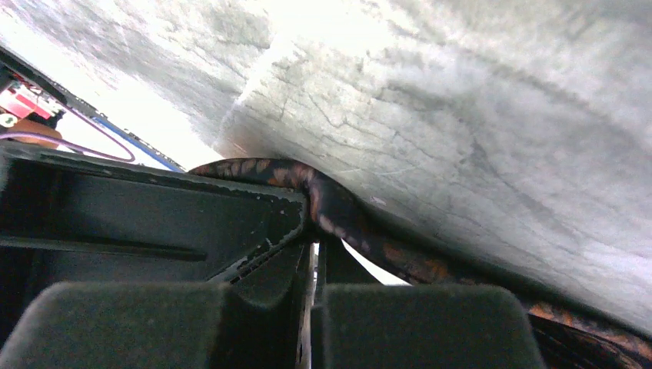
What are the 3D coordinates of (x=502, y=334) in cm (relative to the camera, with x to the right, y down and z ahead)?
(1.5, 1.4, 3.0)

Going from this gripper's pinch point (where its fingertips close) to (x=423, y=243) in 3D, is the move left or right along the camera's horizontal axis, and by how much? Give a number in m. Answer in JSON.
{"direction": "right", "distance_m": 0.036}

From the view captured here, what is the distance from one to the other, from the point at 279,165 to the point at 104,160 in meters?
0.053

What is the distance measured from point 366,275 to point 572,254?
0.044 metres

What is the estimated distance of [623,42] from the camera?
30mm

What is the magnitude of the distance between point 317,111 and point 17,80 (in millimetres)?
547

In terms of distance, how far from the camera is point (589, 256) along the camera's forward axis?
6.2 centimetres

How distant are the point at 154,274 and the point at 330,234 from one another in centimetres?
5.9

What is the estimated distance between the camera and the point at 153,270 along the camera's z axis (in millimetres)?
107

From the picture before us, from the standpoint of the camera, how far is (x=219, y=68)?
0.085 metres

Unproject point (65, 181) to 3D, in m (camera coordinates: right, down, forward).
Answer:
(-0.080, -0.001, 0.100)

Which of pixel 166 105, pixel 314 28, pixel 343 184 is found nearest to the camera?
pixel 314 28

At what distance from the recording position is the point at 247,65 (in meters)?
0.074

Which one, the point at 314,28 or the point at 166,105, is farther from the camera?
the point at 166,105

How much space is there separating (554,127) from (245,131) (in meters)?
0.098

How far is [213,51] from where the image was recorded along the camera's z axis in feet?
0.256

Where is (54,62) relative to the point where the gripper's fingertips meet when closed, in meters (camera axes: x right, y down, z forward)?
(-0.199, -0.107, 0.094)

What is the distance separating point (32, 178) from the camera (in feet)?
0.305

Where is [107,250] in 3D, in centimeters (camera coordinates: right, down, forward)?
(-6.7, 2.0, 9.8)

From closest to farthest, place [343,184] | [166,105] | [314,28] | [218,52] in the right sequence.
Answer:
[314,28] → [218,52] → [343,184] → [166,105]

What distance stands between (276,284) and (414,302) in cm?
4.9

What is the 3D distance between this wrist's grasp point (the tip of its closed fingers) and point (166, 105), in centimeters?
9.1

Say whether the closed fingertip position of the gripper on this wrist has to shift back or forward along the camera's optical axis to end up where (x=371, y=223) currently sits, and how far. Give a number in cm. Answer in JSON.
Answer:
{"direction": "back", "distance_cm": 2.7}

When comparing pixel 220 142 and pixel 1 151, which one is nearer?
pixel 1 151

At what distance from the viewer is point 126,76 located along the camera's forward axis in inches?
5.93

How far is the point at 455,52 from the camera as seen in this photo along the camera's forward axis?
41mm

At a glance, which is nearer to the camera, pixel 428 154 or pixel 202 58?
pixel 428 154
